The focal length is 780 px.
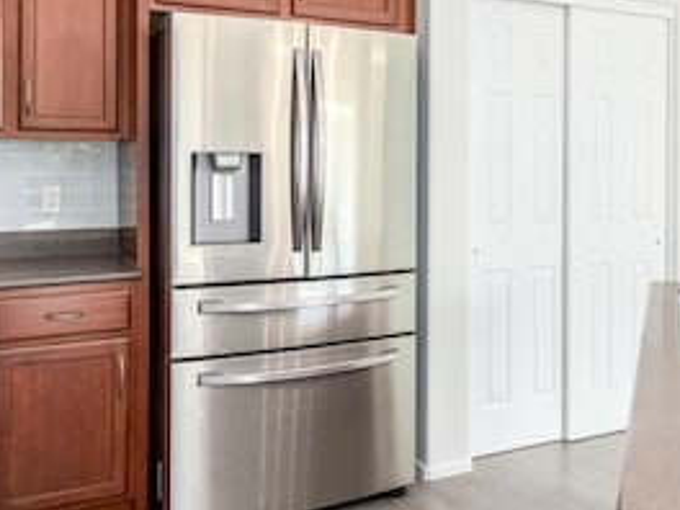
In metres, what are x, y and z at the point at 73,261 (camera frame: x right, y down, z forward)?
(-1.04, 0.01, 3.28)

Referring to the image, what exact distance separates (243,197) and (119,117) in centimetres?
65

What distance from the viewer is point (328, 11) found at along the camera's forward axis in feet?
9.98

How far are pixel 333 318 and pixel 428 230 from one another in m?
0.57

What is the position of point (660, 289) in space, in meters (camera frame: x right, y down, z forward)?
(0.96, 0.10, 2.28)

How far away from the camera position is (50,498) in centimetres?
294

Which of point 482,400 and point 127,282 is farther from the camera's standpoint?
point 482,400

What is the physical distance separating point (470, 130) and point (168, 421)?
1665 mm

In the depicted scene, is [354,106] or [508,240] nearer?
[354,106]

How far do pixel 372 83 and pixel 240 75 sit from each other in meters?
0.52

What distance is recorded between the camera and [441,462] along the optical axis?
340cm

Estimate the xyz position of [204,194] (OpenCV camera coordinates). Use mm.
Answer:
(-470, -227, 2860)

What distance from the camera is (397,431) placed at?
10.5 feet

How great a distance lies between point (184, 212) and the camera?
2.80 meters

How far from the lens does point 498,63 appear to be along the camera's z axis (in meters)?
3.41

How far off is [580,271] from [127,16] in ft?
7.58

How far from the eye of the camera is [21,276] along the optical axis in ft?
9.45

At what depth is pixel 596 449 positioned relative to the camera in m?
3.64

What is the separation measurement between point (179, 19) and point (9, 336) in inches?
47.2

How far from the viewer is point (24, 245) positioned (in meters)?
3.34

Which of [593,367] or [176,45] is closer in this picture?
[176,45]
